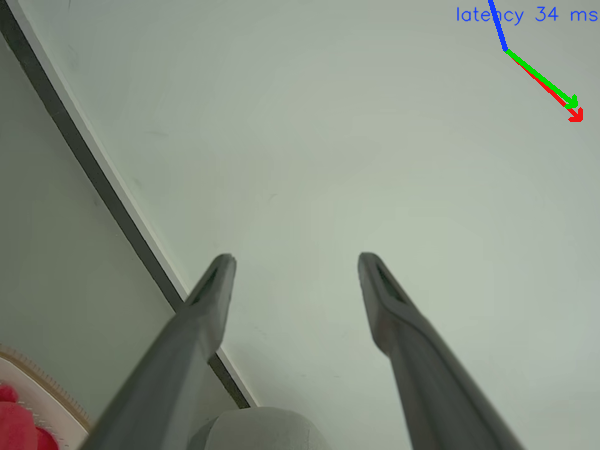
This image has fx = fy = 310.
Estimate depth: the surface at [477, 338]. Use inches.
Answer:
31.1 inches.
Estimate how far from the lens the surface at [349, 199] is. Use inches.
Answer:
25.9 inches.
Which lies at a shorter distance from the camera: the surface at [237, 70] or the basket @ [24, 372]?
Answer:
The basket @ [24, 372].
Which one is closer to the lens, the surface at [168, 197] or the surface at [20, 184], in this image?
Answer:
The surface at [20, 184].
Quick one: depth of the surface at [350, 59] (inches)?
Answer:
21.7 inches.
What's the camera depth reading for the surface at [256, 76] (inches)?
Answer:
22.3 inches.
